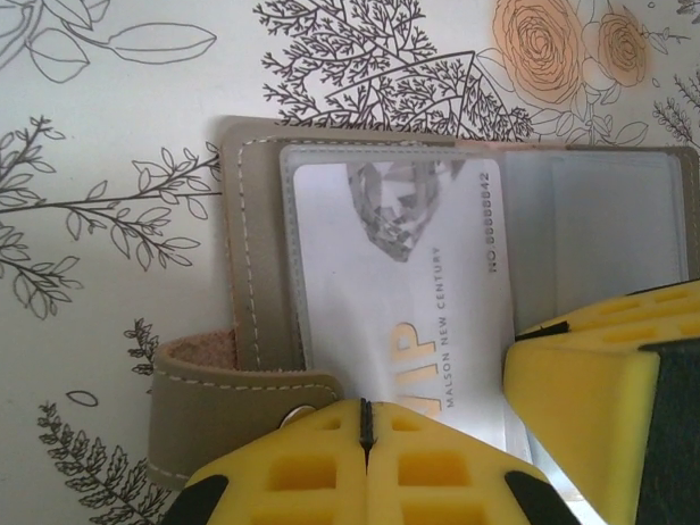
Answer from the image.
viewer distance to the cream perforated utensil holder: cream perforated utensil holder not found
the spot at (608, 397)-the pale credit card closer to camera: the spot at (608, 397)
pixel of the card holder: (253, 263)
